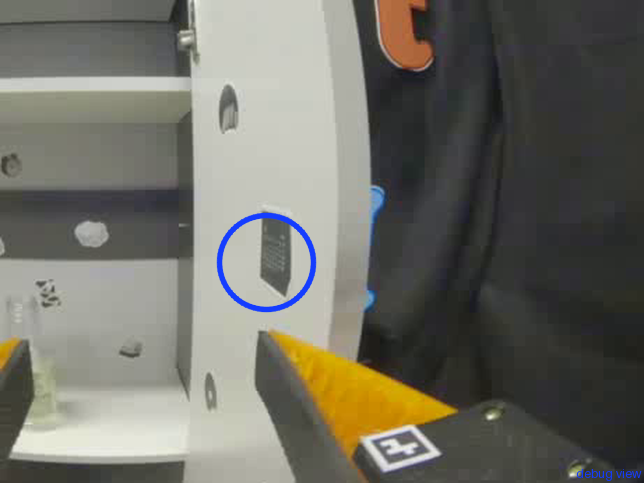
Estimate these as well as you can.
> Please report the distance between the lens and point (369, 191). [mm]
185 mm
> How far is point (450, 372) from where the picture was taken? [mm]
1187 mm
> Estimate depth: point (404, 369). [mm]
1121 mm
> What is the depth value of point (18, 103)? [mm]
372 mm
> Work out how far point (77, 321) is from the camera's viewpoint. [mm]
676 mm
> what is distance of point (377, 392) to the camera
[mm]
123 mm
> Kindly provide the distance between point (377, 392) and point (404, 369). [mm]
1071 mm
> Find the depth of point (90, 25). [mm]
537 mm
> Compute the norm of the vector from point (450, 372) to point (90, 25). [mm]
1243 mm
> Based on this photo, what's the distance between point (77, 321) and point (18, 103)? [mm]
459 mm
